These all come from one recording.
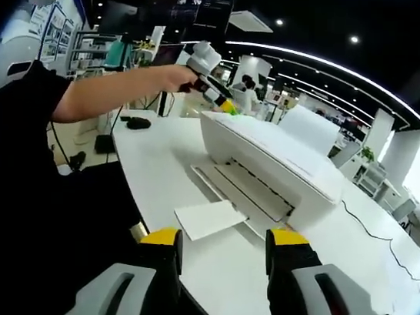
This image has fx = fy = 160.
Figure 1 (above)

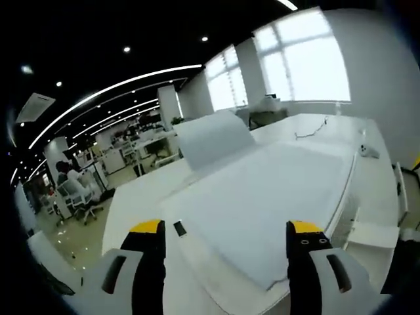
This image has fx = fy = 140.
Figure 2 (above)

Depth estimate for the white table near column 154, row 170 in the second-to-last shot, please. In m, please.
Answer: I'd say 0.400 m.
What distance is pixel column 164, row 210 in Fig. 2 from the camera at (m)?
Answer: 0.220 m, roughly.
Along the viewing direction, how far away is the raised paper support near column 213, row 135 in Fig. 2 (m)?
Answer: Its depth is about 0.386 m.
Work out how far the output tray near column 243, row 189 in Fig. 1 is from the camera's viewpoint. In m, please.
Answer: It's 0.396 m away.
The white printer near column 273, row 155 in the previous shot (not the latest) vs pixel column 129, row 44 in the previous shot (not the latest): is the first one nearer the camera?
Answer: yes
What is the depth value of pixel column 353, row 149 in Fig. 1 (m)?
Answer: Looks like 0.922 m.
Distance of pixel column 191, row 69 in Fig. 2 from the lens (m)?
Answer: Approximately 4.452 m.
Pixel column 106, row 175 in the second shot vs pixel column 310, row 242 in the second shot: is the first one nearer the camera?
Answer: no
